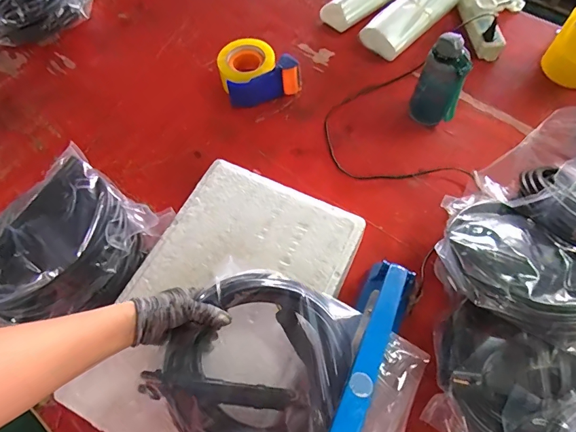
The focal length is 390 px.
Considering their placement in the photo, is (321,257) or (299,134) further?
(299,134)

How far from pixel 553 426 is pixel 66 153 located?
2.445 feet

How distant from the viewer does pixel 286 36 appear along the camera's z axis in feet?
2.718

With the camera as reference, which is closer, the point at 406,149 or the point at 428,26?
the point at 406,149

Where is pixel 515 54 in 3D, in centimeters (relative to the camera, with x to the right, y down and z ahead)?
(47.5, -33.9, 81.4)

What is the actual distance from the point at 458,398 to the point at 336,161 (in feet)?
1.406

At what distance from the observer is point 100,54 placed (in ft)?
2.753

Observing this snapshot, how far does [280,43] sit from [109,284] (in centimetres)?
58.5

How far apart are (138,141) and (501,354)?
0.662 m

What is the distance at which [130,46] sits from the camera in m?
0.853

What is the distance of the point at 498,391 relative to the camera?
46.6cm

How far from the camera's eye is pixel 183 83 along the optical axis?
798 millimetres

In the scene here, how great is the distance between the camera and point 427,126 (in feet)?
2.419

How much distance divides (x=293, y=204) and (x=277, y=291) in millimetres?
168

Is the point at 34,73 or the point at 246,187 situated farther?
the point at 34,73

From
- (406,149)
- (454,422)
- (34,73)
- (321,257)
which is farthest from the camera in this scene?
(34,73)

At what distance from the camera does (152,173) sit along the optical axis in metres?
0.715

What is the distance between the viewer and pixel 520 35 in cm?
82.8

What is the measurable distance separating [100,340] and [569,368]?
0.573 m

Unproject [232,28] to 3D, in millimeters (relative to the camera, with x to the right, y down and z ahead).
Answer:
(-126, -429, 889)

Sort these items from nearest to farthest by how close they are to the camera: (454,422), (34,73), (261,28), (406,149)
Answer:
1. (454,422)
2. (406,149)
3. (34,73)
4. (261,28)

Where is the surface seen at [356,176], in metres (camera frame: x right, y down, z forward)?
(0.127, -0.073, 0.719)

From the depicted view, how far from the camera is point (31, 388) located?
0.360m
